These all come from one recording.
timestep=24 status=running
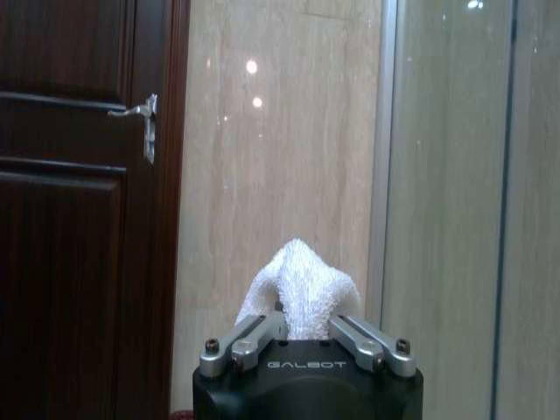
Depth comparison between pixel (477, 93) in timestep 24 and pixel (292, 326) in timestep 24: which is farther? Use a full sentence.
Given pixel (477, 93) in timestep 24 and pixel (292, 326) in timestep 24, the farther one from the lens is pixel (477, 93) in timestep 24.

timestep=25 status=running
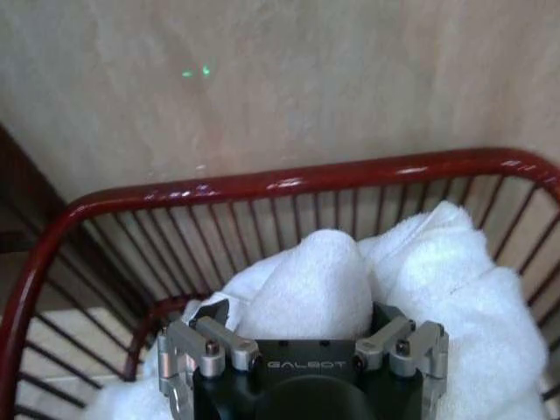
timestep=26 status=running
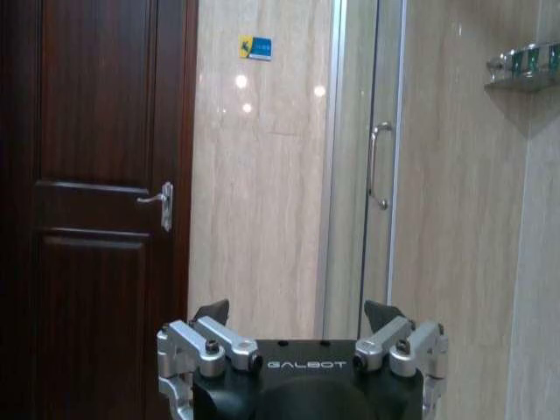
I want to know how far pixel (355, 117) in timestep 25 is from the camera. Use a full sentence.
The picture puts pixel (355, 117) in timestep 25 at a depth of 8.3 inches.

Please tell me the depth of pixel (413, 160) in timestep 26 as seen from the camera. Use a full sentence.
As far as I can tell, pixel (413, 160) in timestep 26 is 46.9 inches from the camera.

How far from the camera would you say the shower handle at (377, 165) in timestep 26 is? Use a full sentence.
The picture puts the shower handle at (377, 165) in timestep 26 at a depth of 28.3 inches.

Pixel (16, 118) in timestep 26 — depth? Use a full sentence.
Pixel (16, 118) in timestep 26 appears at a camera distance of 43.5 inches.

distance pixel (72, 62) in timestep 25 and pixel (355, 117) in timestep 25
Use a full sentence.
The direct distance between pixel (72, 62) in timestep 25 and pixel (355, 117) in timestep 25 works out to 7.8 inches.

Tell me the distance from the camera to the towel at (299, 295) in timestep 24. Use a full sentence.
The camera sees the towel at (299, 295) in timestep 24 at a depth of 6.7 inches.

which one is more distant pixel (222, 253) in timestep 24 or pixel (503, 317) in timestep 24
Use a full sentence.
Seen from the camera, of pixel (222, 253) in timestep 24 and pixel (503, 317) in timestep 24 the further one is pixel (222, 253) in timestep 24.

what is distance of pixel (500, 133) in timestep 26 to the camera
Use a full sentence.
The range from the camera to pixel (500, 133) in timestep 26 is 48.4 inches.

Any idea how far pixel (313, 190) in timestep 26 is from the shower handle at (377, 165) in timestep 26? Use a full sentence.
The distance from pixel (313, 190) in timestep 26 to the shower handle at (377, 165) in timestep 26 is 17.3 inches.

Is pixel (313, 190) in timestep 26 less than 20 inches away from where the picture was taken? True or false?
False.

